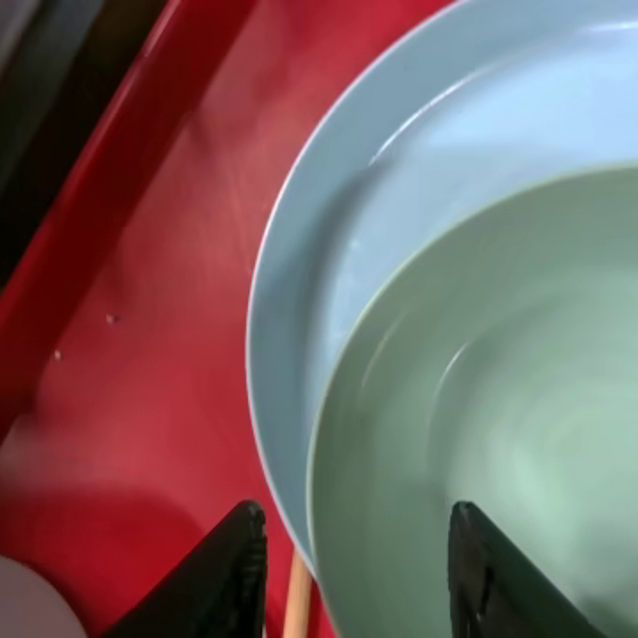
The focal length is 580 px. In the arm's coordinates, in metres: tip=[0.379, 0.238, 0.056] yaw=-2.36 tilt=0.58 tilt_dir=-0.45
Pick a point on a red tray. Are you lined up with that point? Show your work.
Red tray: at (84, 461)
Spot straight below the gripper: (392, 487)
Error right in the picture ≈ -0.102 m
Error up in the picture ≈ 0.000 m
Picture right, in the arm's axes = (cos(yaw), sin(yaw)) = (cos(-2.36), sin(-2.36)) = (-0.710, -0.704)
Picture up, in the arm's axes = (-sin(yaw), cos(yaw)) = (0.704, -0.710)
Move = error right × picture right + error up × picture up = -0.102 × (-0.710, -0.704) + 0.000 × (0.704, -0.710) = (0.072, 0.072) m
Target = tip + move = (0.379, 0.238) + (0.072, 0.072) = (0.451, 0.310) m
Length of the move = √(0.072² + 0.072²) = 0.102 m
Lined up (within 0.02 m)? 0.102 ≥ 0.02, so no
